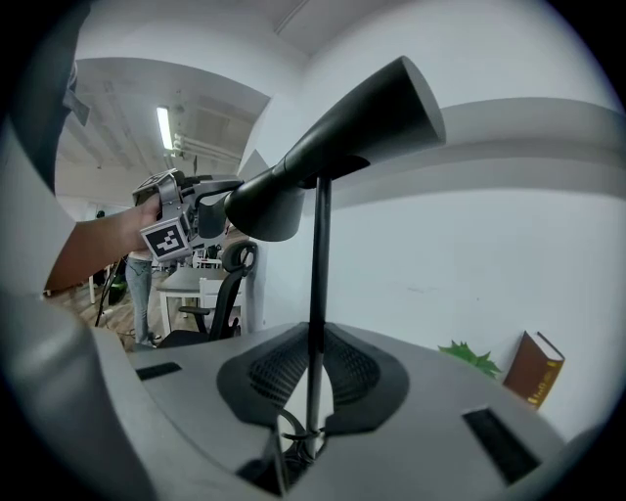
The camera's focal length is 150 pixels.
Estimate the distance between the camera and the spot at (211, 196). (Unit: cm) Answer in a sentence. From the lens, the spot at (211, 196) is about 22.2 cm away.
Estimate how far from the lens the thin upright pole at (317, 265) is. (Unit: cm) Answer in a sentence. The camera is separated from the thin upright pole at (317, 265) by 10.9 cm.
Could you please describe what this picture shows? A fisheye view of a room shows a black desk lamp on a grey table, with a person's arm holding a device that has a square black-and-white marker on the left, and a brown book near a white wall on the right.
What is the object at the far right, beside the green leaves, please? A brown book
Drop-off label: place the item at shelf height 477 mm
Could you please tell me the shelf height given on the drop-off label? The shelf height given is 477 mm.
Tell me the distance between the spot at (337, 302) and the thin upright pole at (317, 265). (Unit: cm) Answer in a sentence. The spot at (337, 302) and the thin upright pole at (317, 265) are 51.1 cm apart.
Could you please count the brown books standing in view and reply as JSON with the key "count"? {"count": 1}
